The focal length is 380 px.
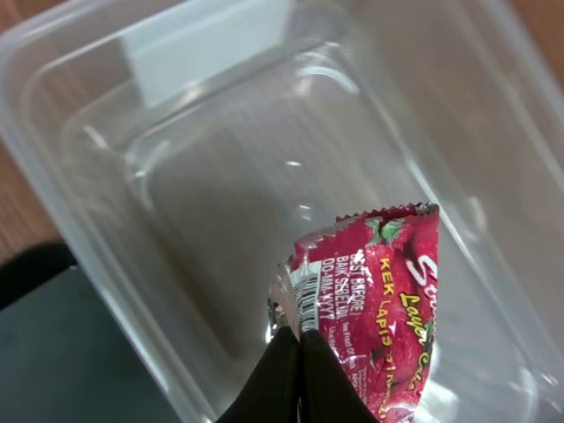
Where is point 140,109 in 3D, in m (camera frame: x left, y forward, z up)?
(0.074, 0.204, 0.054)

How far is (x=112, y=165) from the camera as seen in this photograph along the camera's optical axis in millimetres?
212

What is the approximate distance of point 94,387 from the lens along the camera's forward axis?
19.8 centimetres

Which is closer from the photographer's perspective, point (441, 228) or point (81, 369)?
point (81, 369)

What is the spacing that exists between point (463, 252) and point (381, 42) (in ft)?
0.47

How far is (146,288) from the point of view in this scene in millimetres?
208

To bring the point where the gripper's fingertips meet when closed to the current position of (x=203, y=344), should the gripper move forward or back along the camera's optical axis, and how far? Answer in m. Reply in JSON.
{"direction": "forward", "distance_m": 0.116}

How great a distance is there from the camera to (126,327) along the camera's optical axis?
0.670ft

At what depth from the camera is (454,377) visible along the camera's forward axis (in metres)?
0.24

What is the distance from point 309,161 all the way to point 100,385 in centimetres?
16.7

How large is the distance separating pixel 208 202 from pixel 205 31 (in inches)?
3.62

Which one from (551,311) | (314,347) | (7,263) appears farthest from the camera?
(551,311)

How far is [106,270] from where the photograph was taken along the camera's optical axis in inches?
8.09

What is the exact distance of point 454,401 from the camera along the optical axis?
23.6cm

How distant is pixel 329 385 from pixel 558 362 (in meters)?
0.26

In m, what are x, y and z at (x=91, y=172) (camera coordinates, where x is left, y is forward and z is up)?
(0.102, 0.209, 0.021)

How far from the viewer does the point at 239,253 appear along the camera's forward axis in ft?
0.72

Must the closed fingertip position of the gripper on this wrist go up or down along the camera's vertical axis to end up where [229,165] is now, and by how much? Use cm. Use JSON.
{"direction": "up", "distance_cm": 6.1}

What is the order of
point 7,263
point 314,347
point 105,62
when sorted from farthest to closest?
point 7,263
point 105,62
point 314,347

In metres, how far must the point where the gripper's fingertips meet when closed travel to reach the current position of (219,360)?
0.13

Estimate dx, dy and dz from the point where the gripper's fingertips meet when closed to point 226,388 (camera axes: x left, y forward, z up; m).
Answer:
(0.034, 0.115, -0.063)

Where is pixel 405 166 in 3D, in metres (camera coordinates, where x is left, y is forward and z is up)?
(-0.082, 0.249, 0.030)

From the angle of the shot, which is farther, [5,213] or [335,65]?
[335,65]

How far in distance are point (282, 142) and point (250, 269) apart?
7.9cm

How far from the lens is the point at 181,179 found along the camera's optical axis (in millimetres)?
219

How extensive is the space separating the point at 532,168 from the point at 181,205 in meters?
0.20
